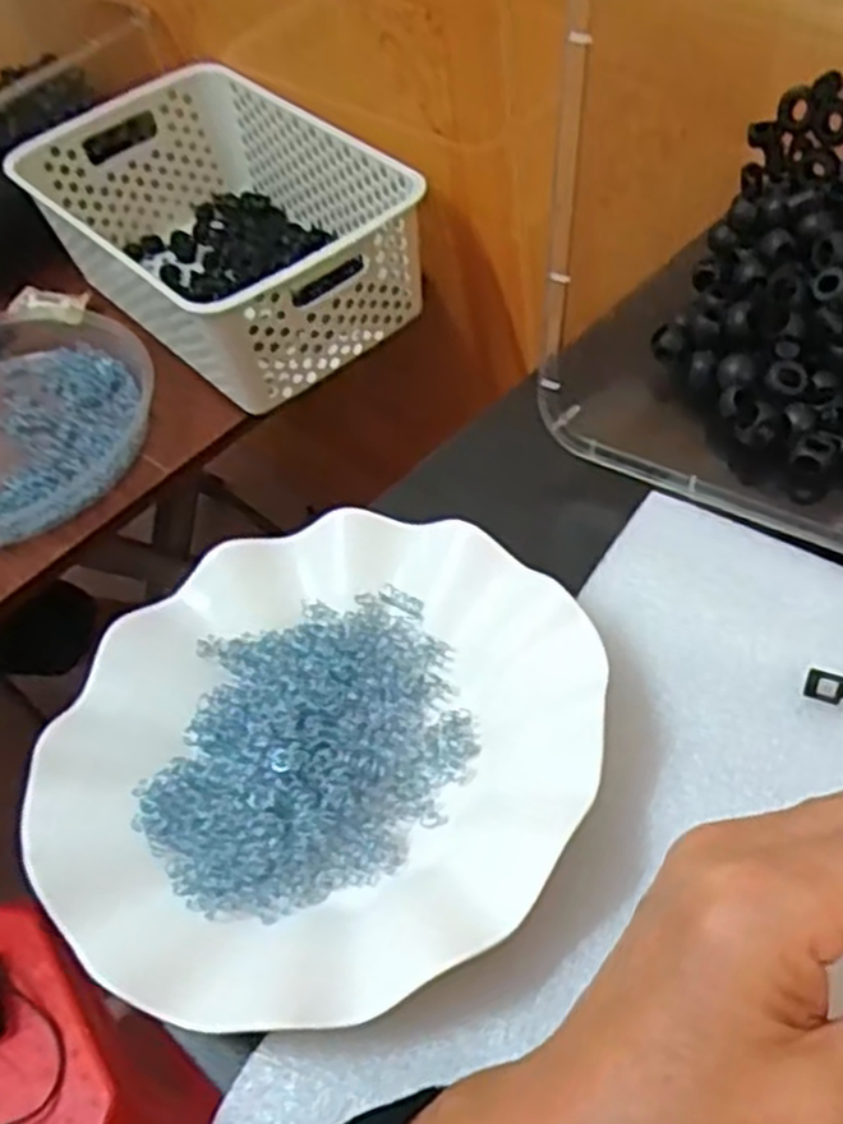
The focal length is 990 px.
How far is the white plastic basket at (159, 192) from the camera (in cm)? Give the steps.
Opposite edges: (92, 107), (381, 343)
Actual span ~ 30.0 cm
Span in the image = sqrt((381 - 92)**2 + (343 - 107)**2) = 373 px
Depth = focal length * actual span / span in the image = 990 * 30.0 / 373 = 79.6 cm
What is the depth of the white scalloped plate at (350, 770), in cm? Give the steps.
Opposite edges: (28, 770), (601, 770)
Actual span ~ 18.9 cm
Span in the image = 601 - 28 = 573 px
Depth = focal length * actual span / span in the image = 990 * 18.9 / 573 = 32.7 cm
